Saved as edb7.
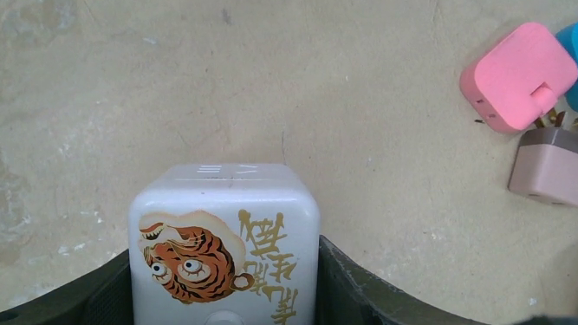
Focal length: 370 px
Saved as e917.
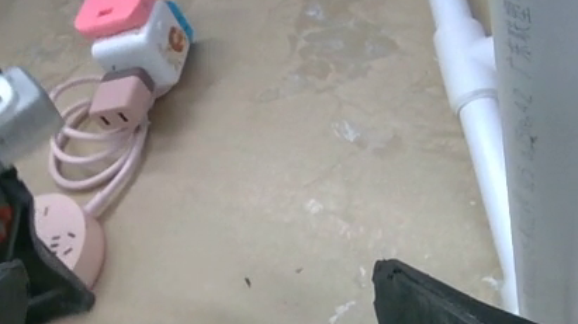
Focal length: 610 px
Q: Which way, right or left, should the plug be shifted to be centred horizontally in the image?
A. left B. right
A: B. right
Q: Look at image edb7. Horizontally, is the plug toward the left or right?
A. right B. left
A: A. right
